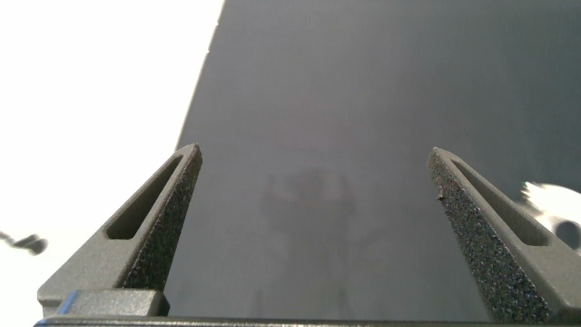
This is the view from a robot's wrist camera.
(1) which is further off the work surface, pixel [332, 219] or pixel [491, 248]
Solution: Pixel [491, 248] is higher.
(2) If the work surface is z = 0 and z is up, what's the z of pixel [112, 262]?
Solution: It's 34.3 cm up.
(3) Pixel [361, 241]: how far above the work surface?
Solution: It's 0.0 cm up.
